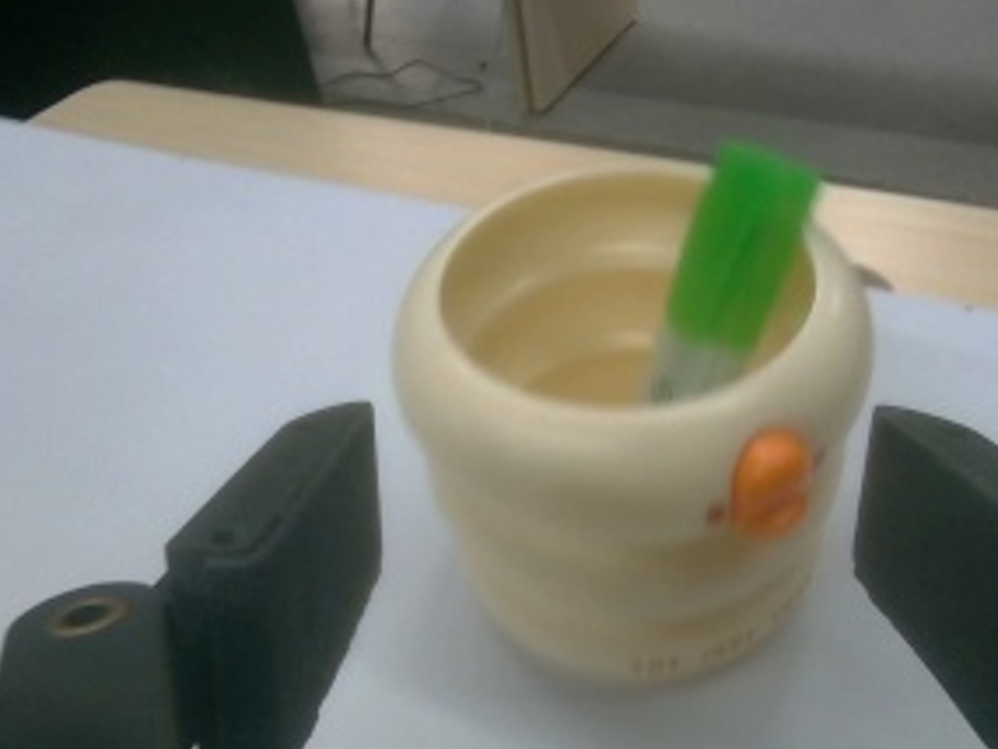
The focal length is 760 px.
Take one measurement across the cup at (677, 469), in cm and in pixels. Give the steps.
Physical span ≈ 12.3 cm
Opposite edges: (567, 177), (745, 649)
Apparent span = sqrt((745 - 567)^2 + (649 - 177)^2) = 504 px
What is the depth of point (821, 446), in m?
0.138
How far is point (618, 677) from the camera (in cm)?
19.1
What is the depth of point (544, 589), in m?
0.174
